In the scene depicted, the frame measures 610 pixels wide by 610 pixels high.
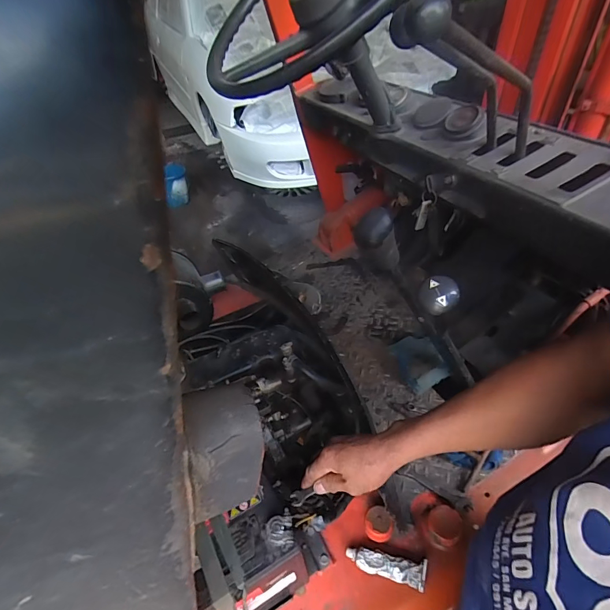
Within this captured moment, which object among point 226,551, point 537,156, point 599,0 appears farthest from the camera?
point 599,0

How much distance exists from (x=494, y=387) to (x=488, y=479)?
0.394 metres

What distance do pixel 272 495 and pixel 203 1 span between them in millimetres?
2615

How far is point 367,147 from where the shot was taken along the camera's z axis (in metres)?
0.753

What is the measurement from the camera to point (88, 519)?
59.3 cm

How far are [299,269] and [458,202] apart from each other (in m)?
0.633

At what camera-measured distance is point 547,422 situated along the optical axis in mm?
370

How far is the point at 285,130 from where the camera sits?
5.830 ft

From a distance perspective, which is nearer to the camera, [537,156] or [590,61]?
[537,156]

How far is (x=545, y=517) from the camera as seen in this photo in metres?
0.264

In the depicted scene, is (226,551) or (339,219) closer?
(226,551)

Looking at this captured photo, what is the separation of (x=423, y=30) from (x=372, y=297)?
786mm

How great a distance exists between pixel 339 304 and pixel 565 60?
3.045ft

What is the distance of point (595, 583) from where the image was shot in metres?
0.215

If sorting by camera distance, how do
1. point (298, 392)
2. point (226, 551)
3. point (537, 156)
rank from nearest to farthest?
1. point (226, 551)
2. point (537, 156)
3. point (298, 392)

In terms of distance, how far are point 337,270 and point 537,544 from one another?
918mm

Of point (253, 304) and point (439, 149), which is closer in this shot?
point (439, 149)

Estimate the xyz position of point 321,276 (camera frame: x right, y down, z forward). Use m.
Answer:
(0.051, -0.089, 1.130)

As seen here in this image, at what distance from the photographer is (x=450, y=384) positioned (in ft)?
2.746

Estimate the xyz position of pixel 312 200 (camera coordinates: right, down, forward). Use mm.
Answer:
(51, -680, 2350)

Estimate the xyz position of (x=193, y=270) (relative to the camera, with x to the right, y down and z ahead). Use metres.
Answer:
(-0.294, -0.091, 0.954)

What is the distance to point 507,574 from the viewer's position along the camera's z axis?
0.919 feet

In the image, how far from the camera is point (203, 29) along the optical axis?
2.078 m
